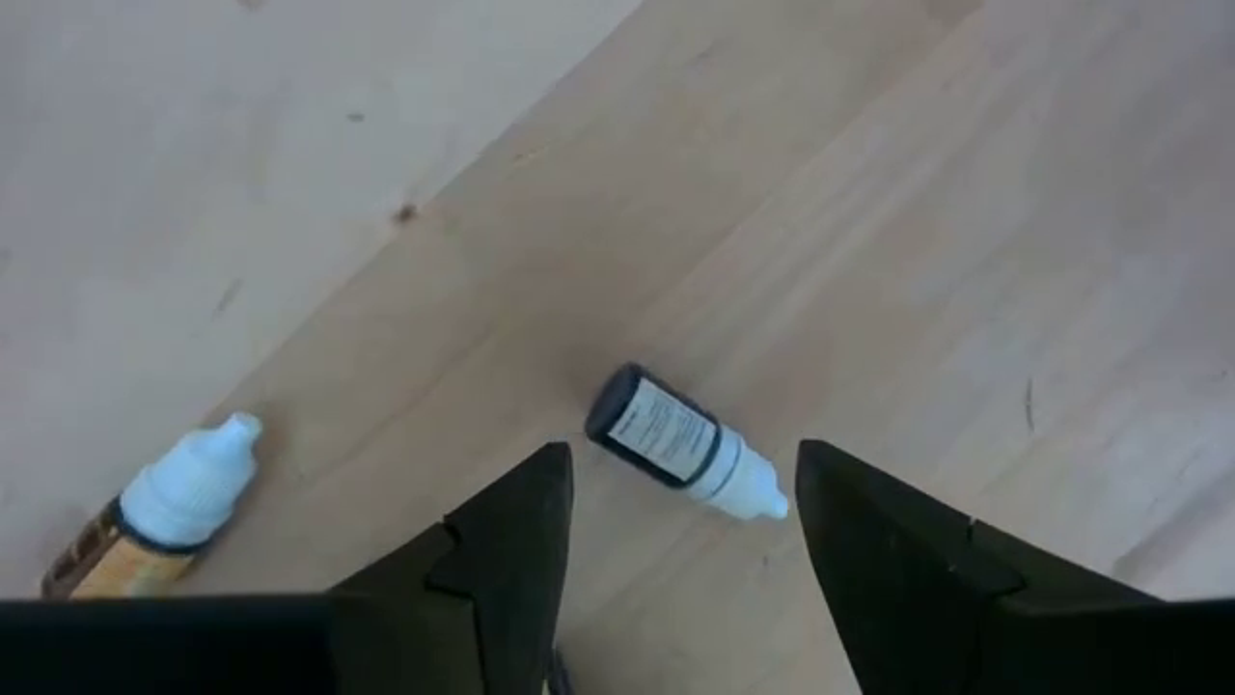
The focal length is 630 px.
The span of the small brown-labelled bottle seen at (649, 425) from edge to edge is 1.6 centimeters.
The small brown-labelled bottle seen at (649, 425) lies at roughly 11.9 centimeters from the camera.
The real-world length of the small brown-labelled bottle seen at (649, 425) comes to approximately 4.8 centimeters.
